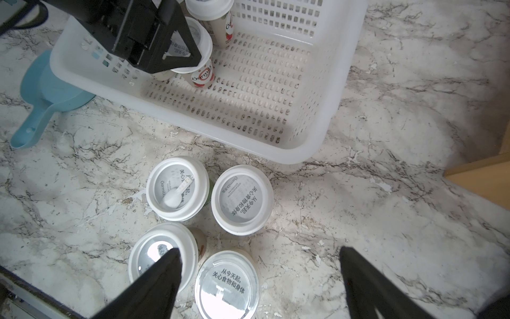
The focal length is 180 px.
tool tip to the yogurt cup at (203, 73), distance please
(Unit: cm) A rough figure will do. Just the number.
26
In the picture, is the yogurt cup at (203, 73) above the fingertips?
yes
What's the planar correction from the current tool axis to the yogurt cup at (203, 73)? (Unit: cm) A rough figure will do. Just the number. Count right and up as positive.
-8, 7
